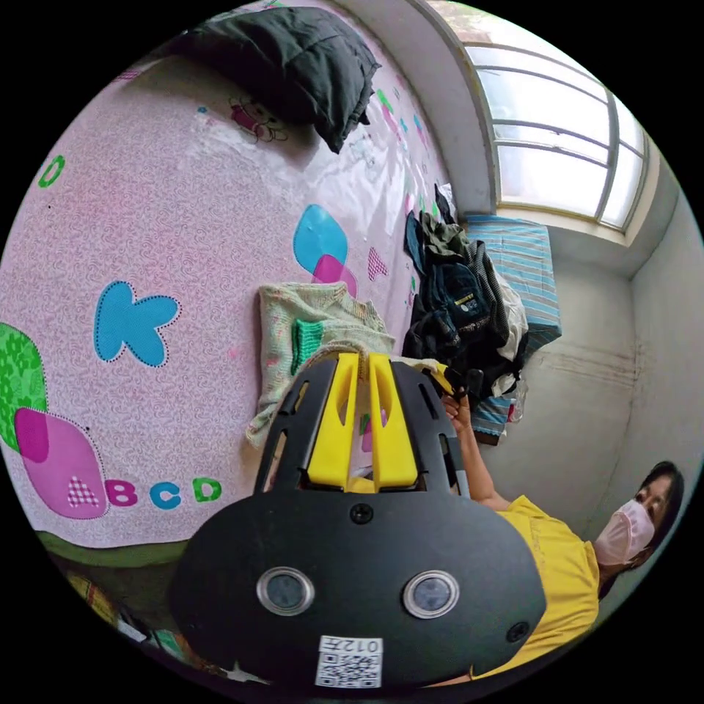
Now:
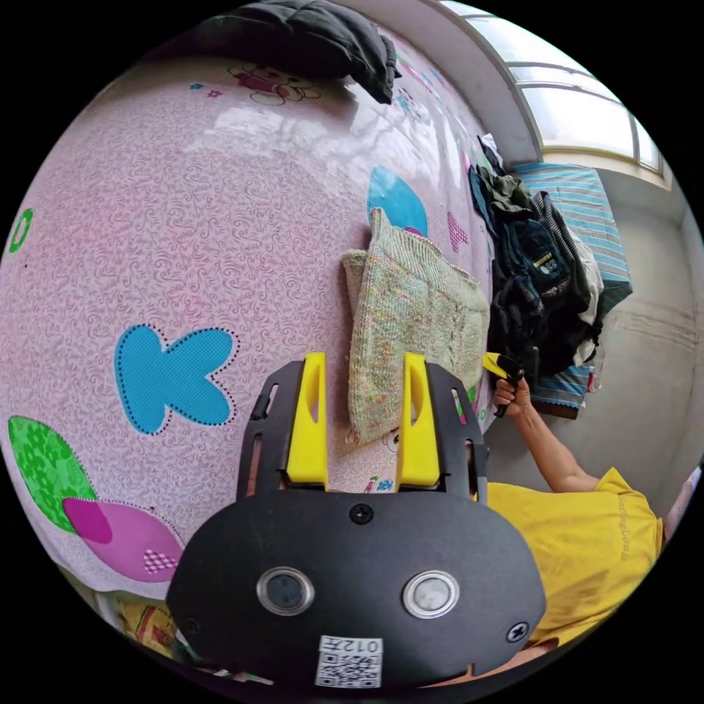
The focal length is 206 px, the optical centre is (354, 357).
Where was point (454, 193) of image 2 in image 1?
[383, 232]
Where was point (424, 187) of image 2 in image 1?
[352, 224]
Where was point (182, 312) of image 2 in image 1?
[151, 280]
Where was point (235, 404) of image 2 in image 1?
[169, 354]
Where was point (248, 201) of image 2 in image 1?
[209, 217]
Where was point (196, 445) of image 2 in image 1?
[134, 378]
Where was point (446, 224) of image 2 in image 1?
[367, 257]
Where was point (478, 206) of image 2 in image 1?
[408, 246]
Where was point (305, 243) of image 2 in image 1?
[240, 253]
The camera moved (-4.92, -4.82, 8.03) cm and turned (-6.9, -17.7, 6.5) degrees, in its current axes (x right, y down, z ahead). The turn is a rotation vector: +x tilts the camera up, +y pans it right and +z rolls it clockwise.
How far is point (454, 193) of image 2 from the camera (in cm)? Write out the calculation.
In image 1: (383, 232)
Lens distortion: too large to triangulate
Estimated depth ≈ 38.3 cm
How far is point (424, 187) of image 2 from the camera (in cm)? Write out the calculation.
In image 1: (352, 224)
Lens distortion: too large to triangulate
Estimated depth ≈ 29.6 cm
